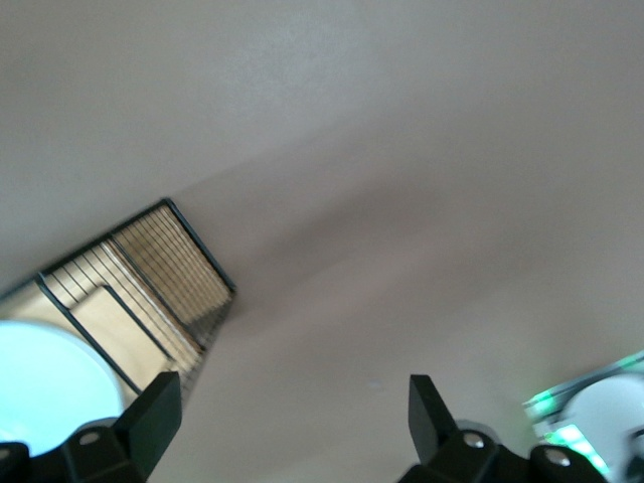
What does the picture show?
A black gripper is over a plain greyish surface, with a black wire basket and a pale blue round object at the left and a white rounded object with bright green parts at the right.
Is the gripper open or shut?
The gripper is open.
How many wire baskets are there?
There is one wire basket.
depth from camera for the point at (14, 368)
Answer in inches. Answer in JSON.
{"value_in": 15.3}
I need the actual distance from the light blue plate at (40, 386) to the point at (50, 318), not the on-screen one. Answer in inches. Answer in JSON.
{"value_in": 3.1}
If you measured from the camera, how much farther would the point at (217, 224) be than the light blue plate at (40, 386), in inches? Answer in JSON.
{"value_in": 4.7}
